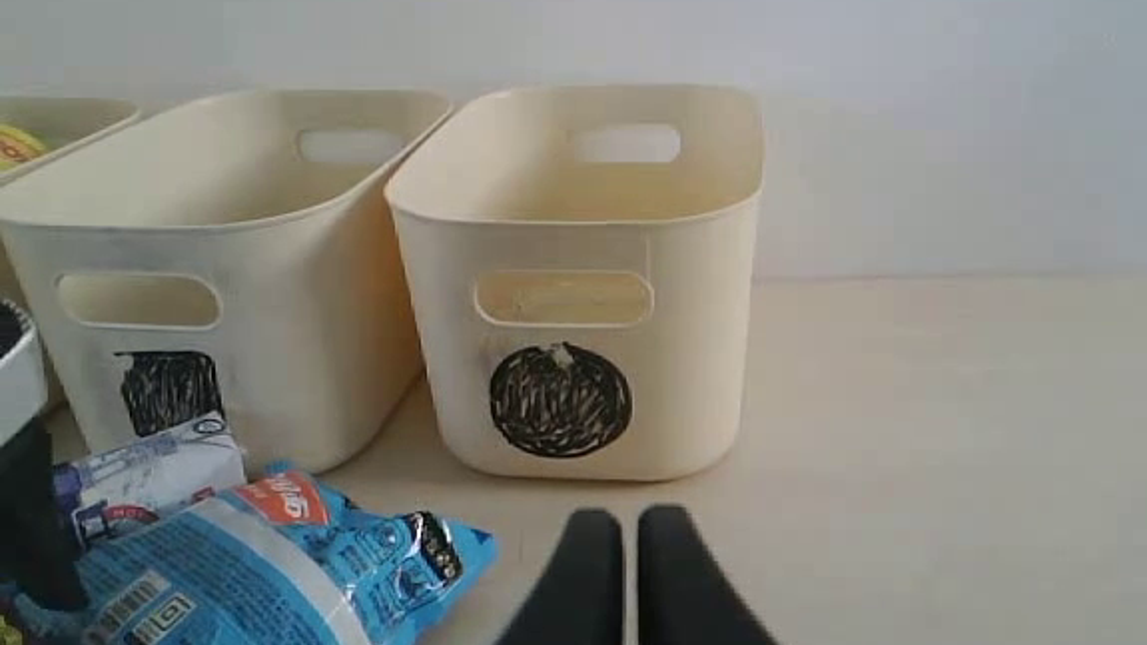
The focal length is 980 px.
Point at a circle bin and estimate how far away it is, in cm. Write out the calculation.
Location: (543, 368)
Opposite edges: (409, 283), (749, 283)
Span in the image = 749 - 409 = 340 px
Actual span ≈ 15.5 cm
Depth = focal length * actual span / span in the image = 980 * 15.5 / 340 = 44.7 cm
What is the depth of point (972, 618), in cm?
40.1
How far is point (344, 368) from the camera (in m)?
0.487
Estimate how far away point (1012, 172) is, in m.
0.652
